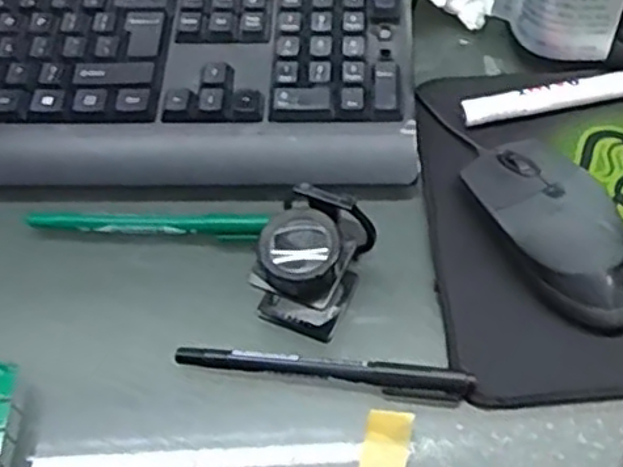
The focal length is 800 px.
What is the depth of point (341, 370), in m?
0.368
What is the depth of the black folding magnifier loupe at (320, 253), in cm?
38.7
